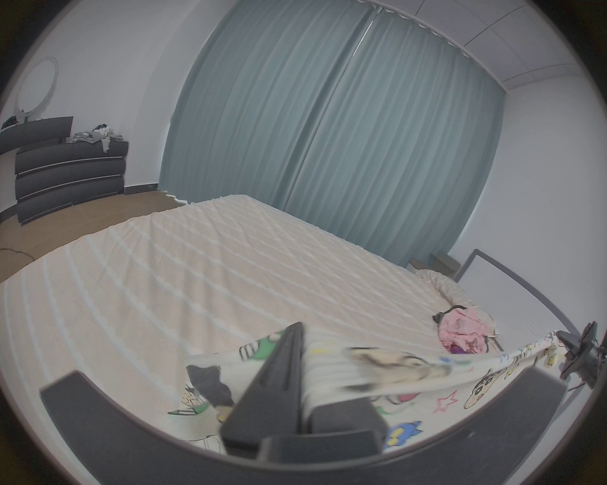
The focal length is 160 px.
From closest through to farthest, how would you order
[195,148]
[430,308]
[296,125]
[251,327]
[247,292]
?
[251,327] < [247,292] < [430,308] < [296,125] < [195,148]

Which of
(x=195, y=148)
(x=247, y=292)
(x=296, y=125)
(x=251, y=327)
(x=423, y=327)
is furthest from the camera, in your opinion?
(x=195, y=148)

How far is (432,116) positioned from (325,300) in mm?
1720

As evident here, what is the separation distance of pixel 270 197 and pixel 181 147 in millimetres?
1163

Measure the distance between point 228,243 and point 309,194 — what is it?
97.3cm

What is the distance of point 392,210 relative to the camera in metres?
1.299

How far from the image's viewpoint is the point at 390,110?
3.340 feet

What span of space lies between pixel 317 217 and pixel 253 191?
62.5cm

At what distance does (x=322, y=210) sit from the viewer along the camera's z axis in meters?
1.382

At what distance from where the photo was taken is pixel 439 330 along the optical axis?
0.503m

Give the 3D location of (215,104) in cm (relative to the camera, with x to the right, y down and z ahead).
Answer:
(-82.8, -130.0, 114.8)

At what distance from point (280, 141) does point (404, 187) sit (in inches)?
43.93

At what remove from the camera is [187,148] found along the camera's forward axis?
1.324 m

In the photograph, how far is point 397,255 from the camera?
142.1cm

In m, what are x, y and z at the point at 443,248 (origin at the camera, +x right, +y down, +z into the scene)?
(1.513, 0.063, 1.422)

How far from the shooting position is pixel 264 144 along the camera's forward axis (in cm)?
124.8

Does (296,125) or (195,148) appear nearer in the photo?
(296,125)

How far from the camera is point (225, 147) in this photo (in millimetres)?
1292

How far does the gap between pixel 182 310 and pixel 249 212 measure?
67.3 cm

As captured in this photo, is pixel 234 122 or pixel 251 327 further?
pixel 234 122

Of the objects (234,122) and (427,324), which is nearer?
(427,324)

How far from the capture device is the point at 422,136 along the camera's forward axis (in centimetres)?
104.1

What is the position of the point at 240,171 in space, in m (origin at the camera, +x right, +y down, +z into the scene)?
(-0.564, -0.634, 1.356)
